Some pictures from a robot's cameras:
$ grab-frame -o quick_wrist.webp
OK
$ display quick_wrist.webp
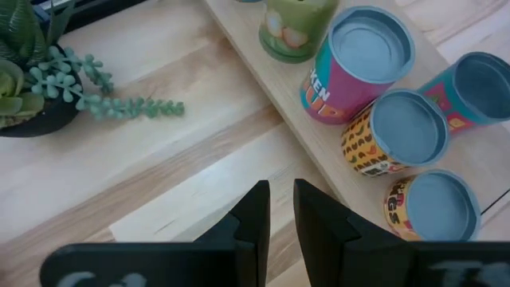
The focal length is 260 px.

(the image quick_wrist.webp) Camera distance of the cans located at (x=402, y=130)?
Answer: Roughly 20.3 centimetres.
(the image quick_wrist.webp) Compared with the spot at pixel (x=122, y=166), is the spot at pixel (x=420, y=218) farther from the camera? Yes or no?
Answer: No.
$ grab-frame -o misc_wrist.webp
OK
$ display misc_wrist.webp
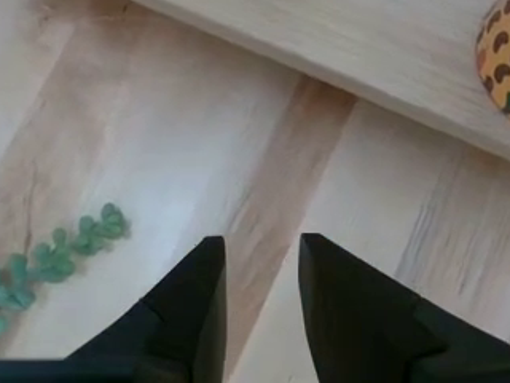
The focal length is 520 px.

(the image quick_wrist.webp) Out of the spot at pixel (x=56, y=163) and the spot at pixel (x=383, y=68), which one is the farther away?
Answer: The spot at pixel (x=56, y=163).
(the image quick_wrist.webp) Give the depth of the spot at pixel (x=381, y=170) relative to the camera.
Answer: Roughly 21.8 centimetres.
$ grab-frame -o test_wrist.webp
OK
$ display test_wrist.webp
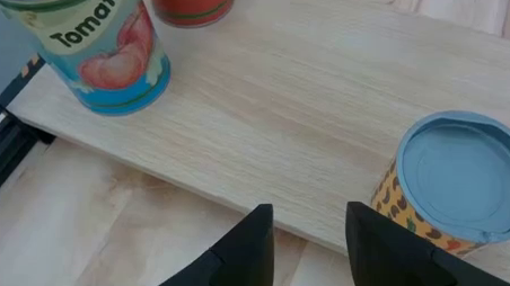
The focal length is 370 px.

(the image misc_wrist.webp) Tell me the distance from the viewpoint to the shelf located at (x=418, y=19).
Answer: Roughly 19.0 centimetres.
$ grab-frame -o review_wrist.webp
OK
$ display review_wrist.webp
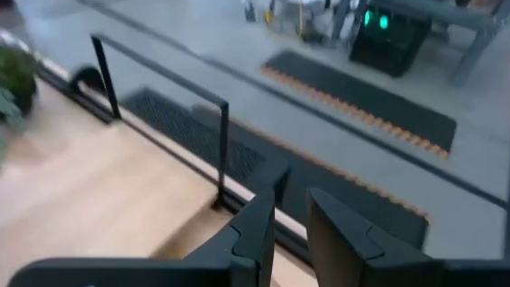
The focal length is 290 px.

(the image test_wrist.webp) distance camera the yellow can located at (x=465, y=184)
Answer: Roughly 16.2 centimetres.
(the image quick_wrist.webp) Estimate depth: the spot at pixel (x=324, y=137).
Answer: Roughly 25.2 centimetres.
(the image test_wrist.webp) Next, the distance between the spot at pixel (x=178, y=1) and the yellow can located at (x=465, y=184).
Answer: Roughly 21.9 centimetres.
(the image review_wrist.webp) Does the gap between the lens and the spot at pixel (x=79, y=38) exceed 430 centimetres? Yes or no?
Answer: No.
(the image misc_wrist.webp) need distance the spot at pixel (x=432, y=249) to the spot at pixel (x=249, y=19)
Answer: Roughly 12.0 centimetres.
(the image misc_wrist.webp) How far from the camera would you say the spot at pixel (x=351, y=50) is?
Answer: Roughly 18.8 centimetres.
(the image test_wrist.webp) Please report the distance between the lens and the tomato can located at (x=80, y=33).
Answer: Roughly 18.9 centimetres.
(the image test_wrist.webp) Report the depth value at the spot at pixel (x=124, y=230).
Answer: Roughly 26.1 centimetres.
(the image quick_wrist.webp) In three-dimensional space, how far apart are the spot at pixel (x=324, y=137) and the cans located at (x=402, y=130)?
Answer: Roughly 7.0 centimetres.
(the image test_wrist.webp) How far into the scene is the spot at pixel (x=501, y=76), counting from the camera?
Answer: Roughly 24.9 centimetres.
